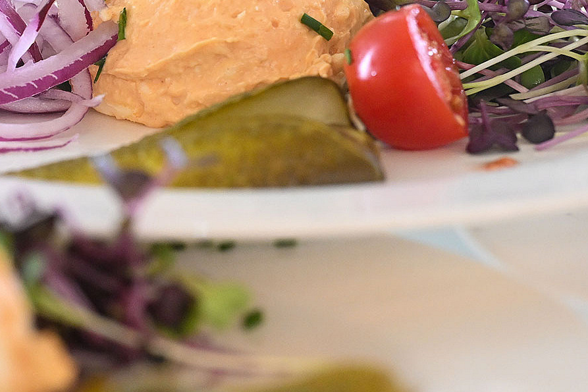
4.2 cm: is the red cherry tomato located at (405,82) wider than that?
1: Yes 2: No
2
What's the span of the green pickle slice located at (253,142) along its longest direction?
1: 6.2 cm 2: 1.3 cm 3: 2.9 cm 4: 0.6 cm
1
So how far away from us is the green pickle slice located at (253,142) in this picture?
1: 29.8 cm 2: 16.6 cm
1
Estimate the distance between the camera and the red cherry tomato located at (405,82).
1: 15.0 cm 2: 71.8 cm 3: 32.9 cm 4: 6.9 cm
3
